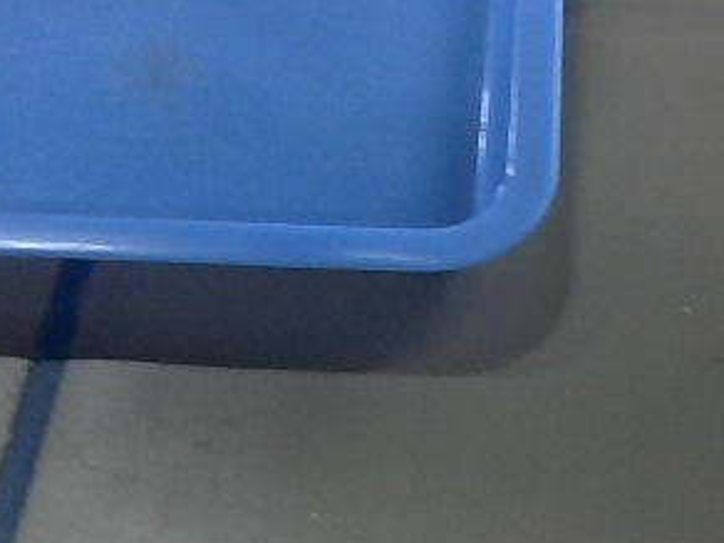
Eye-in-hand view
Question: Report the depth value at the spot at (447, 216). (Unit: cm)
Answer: Approximately 36.3 centimetres

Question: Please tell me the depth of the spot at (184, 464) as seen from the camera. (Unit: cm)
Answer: Approximately 32.2 centimetres

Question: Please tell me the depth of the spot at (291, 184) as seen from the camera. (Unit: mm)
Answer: Approximately 376 millimetres

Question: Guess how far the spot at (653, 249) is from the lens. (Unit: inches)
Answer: Approximately 13.7 inches

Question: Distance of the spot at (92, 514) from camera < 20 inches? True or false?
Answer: True

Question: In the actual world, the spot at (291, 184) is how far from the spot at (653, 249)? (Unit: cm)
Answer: Approximately 11.6 centimetres

